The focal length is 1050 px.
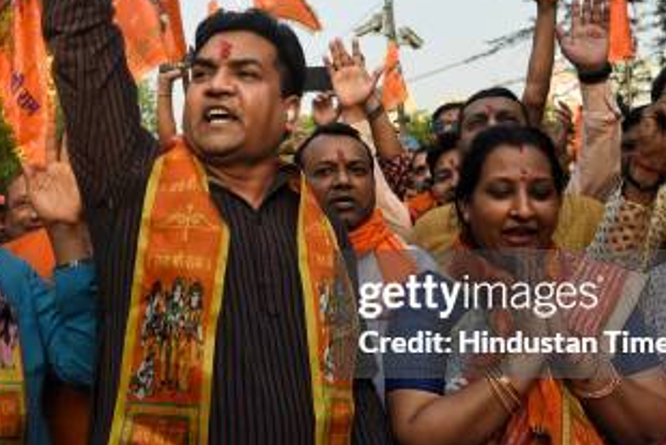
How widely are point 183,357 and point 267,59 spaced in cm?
68

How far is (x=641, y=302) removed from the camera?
2527mm

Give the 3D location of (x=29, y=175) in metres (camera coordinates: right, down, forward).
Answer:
(-0.69, -0.11, 2.32)

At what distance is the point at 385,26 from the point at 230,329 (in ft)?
25.5

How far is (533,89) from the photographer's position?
4472mm

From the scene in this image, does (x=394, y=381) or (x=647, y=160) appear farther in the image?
(x=647, y=160)

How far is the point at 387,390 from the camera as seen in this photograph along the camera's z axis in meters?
2.36

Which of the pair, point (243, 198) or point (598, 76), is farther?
point (598, 76)

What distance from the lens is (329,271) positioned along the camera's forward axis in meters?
2.20

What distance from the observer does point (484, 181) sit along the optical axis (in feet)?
8.64

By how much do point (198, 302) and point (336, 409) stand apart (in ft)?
1.12

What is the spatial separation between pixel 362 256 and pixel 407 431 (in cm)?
101

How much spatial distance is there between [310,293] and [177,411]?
0.36 meters

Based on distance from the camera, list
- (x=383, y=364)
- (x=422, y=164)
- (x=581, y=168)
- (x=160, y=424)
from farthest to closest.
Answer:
1. (x=422, y=164)
2. (x=581, y=168)
3. (x=383, y=364)
4. (x=160, y=424)

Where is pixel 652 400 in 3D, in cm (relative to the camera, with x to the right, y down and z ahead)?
(67, 37, 233)

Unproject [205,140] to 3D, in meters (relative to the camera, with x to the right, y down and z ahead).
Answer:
(-0.27, -0.17, 2.18)

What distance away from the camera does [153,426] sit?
2.00 metres

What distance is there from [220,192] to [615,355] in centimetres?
91

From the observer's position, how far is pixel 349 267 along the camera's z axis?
2.32 meters

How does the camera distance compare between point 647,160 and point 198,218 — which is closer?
point 198,218

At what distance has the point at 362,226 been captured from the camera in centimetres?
353

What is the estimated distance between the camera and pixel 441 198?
4.74m

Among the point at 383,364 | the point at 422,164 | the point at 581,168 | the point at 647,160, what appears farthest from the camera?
the point at 422,164
